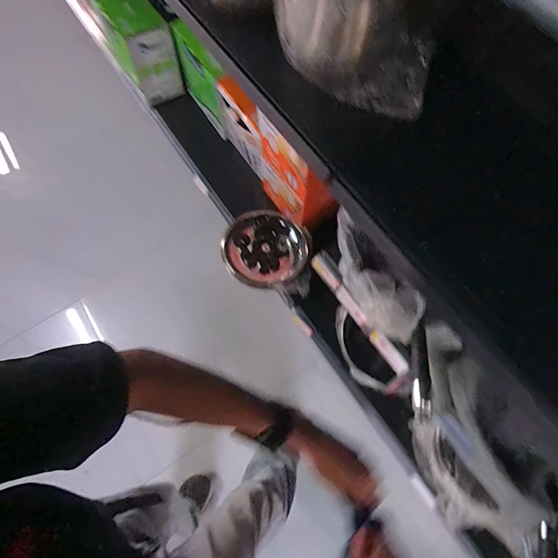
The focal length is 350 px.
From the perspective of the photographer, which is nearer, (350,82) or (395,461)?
(350,82)

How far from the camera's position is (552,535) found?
628 mm

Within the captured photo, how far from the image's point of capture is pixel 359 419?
121.0cm

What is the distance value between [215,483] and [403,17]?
1525mm

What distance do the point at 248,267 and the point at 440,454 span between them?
0.89 m

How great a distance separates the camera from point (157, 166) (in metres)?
1.43

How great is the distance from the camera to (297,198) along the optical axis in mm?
1261

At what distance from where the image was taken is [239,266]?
4.435ft

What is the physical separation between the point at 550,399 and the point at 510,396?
0.224 feet

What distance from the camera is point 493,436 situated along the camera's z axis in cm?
74.5

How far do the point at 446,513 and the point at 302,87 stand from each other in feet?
4.03

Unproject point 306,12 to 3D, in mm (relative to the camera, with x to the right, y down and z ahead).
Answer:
(50, -480, 629)

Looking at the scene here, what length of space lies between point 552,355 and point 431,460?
56.4cm

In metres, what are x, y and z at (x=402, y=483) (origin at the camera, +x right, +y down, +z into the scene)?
(0.397, 0.660, 1.126)

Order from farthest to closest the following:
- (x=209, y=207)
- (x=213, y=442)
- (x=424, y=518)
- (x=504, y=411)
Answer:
(x=209, y=207), (x=213, y=442), (x=424, y=518), (x=504, y=411)

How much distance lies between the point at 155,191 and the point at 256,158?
1.502ft

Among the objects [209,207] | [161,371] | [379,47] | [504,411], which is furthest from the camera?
[209,207]

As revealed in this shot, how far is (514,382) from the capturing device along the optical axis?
746 mm

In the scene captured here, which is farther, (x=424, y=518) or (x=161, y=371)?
(x=424, y=518)

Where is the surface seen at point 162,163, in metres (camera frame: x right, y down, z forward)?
(-0.476, -0.474, 1.435)

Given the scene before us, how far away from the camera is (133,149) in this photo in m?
1.24

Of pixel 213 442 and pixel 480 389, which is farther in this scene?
pixel 213 442

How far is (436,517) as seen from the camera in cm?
105.4
